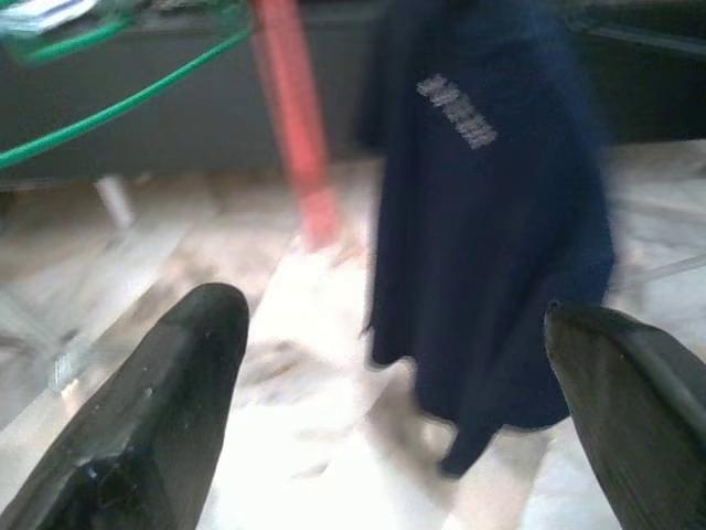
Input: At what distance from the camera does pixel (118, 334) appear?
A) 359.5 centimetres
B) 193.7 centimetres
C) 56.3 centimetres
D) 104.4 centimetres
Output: D)
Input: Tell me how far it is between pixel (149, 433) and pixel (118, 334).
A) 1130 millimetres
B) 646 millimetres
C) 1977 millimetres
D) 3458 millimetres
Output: A)
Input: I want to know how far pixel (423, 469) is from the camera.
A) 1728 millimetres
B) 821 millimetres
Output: B)
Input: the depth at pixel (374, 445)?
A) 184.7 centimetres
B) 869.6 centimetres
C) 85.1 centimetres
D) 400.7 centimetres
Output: C)
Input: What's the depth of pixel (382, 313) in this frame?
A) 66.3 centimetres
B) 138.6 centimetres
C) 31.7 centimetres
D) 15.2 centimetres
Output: A)
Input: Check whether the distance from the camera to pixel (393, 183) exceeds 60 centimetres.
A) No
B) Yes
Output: A)
